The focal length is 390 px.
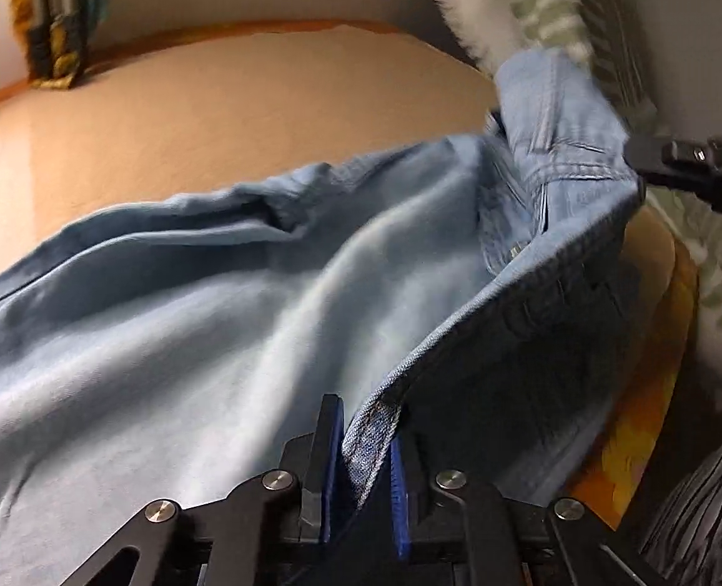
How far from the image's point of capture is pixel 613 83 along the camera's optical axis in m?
0.418

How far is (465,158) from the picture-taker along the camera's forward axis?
0.658 ft

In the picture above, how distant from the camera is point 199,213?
5.90 inches

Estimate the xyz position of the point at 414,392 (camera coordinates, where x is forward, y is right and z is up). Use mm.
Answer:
(112, 16, -30)

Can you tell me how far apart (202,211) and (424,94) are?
260mm

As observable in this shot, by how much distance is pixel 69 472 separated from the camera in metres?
0.092

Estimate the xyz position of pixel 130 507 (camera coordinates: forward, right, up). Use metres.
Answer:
(0.094, -0.075, -0.068)

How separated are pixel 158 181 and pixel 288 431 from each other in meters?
0.148

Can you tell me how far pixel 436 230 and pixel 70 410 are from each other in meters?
0.167

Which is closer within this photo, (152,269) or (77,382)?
(77,382)

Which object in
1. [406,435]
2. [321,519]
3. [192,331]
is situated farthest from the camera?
[192,331]

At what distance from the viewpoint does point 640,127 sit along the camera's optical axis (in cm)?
52.4

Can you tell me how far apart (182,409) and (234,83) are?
256mm

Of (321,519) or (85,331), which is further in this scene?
(85,331)

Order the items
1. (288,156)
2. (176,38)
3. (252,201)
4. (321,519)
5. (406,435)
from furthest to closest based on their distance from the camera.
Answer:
(176,38)
(288,156)
(252,201)
(406,435)
(321,519)

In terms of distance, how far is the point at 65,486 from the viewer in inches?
3.50

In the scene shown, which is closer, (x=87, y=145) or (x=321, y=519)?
(x=321, y=519)

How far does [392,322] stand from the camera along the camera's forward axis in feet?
0.479

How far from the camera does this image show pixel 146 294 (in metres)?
0.130

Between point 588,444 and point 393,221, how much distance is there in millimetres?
132

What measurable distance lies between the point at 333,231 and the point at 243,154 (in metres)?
0.089

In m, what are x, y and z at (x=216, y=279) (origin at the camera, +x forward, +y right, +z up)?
(0.140, -0.055, 0.005)

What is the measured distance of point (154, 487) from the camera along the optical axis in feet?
0.322
